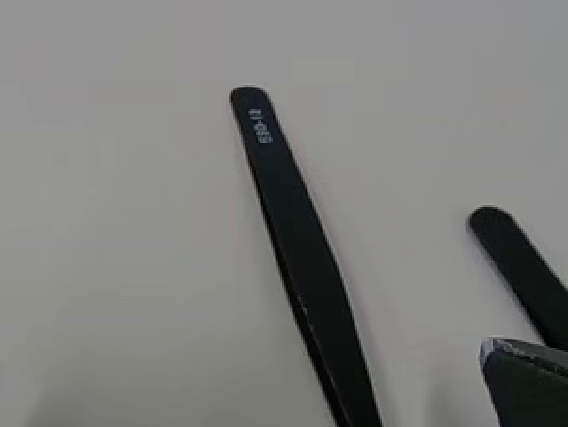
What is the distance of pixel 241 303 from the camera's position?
0.440ft

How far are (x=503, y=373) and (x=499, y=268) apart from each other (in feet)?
0.167

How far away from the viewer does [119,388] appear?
0.116 meters

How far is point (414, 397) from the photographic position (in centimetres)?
12.5

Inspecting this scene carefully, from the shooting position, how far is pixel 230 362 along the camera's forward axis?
0.124 metres

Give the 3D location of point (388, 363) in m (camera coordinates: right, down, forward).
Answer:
(0.018, 0.026, 0.130)

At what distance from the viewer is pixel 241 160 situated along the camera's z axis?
161 mm

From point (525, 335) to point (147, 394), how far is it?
0.069m

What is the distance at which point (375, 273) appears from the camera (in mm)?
145

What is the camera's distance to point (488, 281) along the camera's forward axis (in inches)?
5.80

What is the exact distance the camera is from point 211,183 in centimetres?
15.5

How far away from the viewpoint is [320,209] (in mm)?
155

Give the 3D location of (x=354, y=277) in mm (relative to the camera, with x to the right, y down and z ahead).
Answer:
(13, 12, 143)

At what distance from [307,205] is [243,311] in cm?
2.8

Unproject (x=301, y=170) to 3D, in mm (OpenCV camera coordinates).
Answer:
(3, -9, 162)
